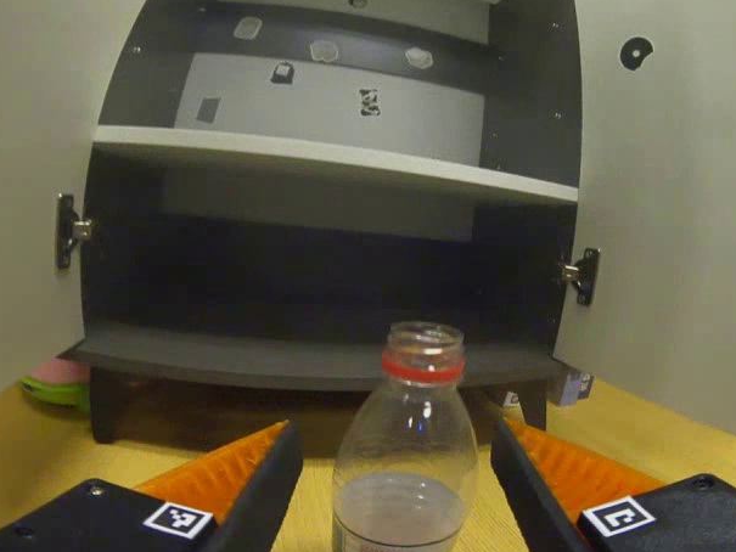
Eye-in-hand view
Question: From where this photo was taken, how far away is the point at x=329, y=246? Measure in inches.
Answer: I'd say 22.1 inches.

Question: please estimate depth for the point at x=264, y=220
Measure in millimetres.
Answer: Estimated at 529 millimetres.

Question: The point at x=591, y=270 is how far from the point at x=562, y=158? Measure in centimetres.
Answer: approx 16.1 centimetres

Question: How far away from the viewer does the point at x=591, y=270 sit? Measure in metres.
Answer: It's about 0.328 metres away.

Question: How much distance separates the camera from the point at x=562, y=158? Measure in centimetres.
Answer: 38.8 centimetres.

